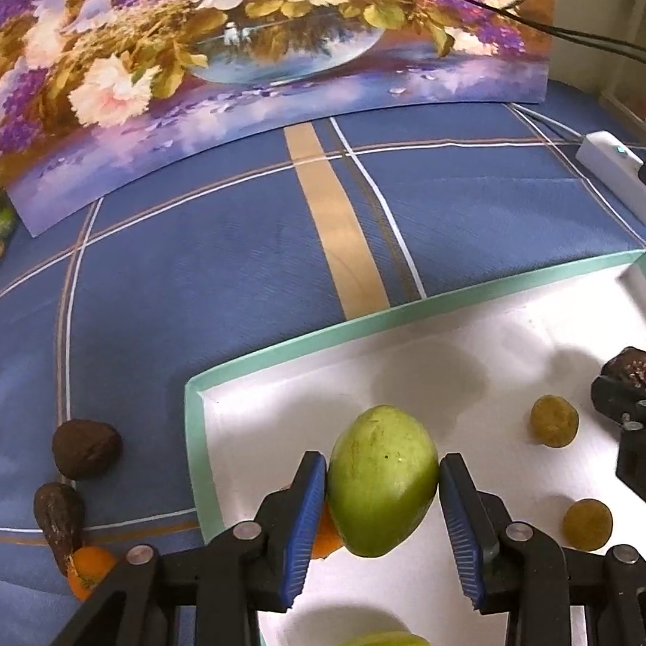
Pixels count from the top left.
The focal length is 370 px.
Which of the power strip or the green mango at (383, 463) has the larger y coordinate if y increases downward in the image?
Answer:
the green mango
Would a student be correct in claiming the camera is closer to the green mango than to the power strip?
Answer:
yes
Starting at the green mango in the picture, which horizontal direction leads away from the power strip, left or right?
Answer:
left
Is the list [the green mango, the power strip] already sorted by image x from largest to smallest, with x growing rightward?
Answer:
no
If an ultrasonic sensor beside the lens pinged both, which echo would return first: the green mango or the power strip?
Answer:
the green mango
